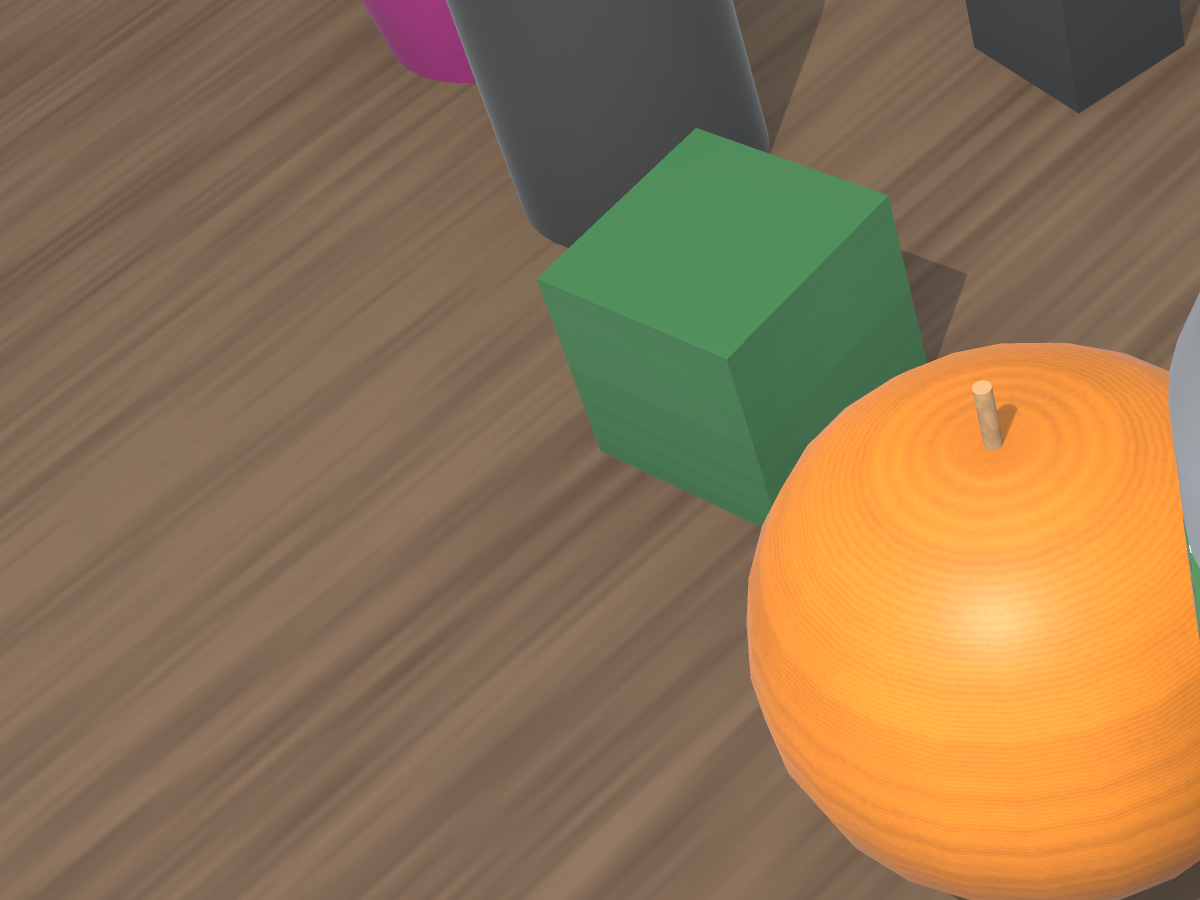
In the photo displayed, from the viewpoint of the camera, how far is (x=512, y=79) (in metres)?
0.45

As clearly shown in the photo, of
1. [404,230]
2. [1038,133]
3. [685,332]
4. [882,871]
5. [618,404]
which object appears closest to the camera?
[882,871]

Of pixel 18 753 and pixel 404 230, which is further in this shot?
pixel 404 230

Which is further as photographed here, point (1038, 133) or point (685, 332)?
point (1038, 133)

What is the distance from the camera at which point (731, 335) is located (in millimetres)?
383

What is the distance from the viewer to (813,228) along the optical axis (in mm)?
396

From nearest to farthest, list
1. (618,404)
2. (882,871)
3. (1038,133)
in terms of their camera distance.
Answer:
(882,871) → (618,404) → (1038,133)

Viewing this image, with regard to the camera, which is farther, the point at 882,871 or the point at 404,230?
the point at 404,230

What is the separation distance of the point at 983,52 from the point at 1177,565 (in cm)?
20.5

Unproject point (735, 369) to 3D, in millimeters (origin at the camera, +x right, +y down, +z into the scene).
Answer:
(21, -13, 383)

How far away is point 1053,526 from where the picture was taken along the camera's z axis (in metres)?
0.30

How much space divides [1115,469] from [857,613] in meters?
0.04

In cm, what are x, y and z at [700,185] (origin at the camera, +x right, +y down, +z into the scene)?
(1.7, -4.5, 41.1)

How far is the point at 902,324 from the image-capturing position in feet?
1.36

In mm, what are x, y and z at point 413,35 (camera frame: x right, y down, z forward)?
(-39, -88, 516)

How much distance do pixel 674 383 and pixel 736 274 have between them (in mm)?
20

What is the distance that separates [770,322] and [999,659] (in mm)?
100

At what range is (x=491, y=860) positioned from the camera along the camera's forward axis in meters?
0.38

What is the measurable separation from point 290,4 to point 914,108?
161 mm

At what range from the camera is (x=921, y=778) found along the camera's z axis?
1.008ft

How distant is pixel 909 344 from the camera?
0.42 metres

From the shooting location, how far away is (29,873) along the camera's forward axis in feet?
1.31
